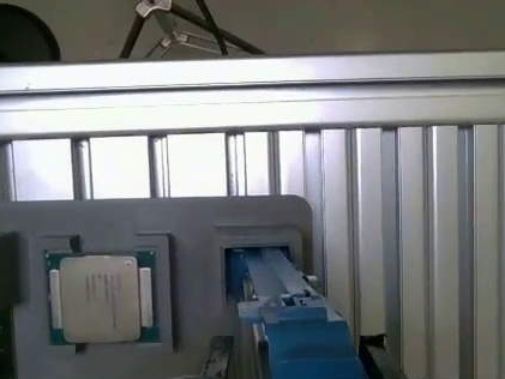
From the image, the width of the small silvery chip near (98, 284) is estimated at 3.7cm.
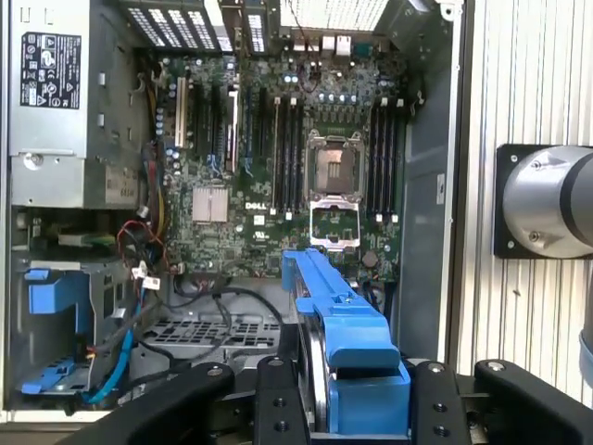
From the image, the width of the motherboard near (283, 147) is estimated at 30.7cm.
